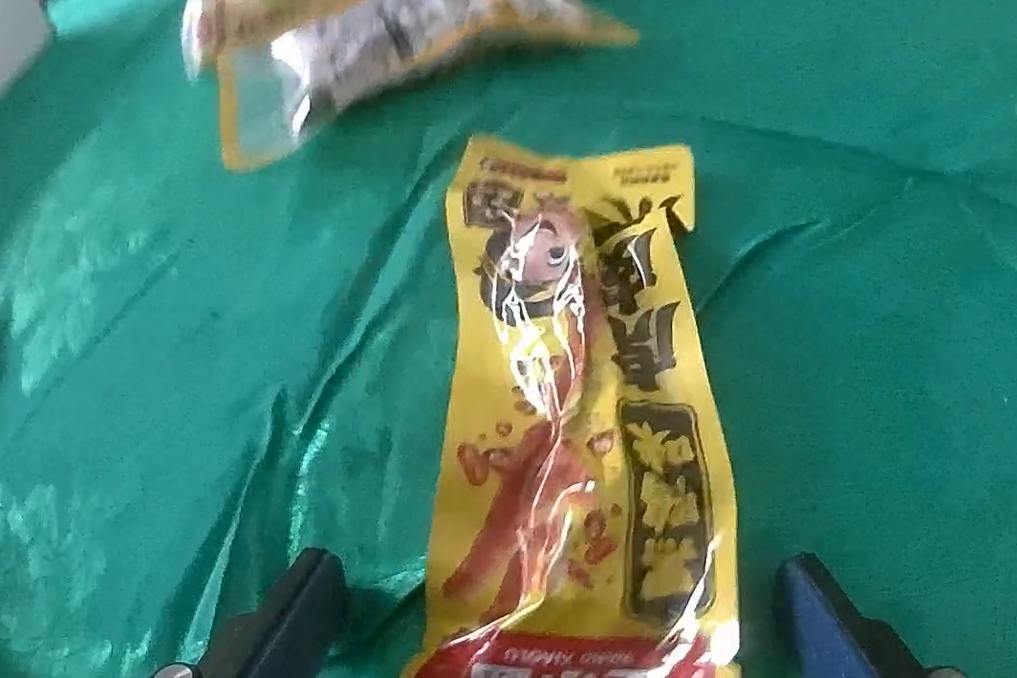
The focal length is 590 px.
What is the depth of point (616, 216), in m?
0.153
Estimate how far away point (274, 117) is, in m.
0.170
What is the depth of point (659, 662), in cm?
9.6
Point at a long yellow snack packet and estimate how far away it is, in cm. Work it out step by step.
Pixel: (582, 470)
Edge pixels: (441, 460), (732, 473)
Size in the image = sqrt((732 - 441)**2 + (473 - 460)**2) = 291 px
Actual size ~ 6.0 cm
Distance = focal length * actual size / size in the image = 590 * 6.0 / 291 = 12.2 cm
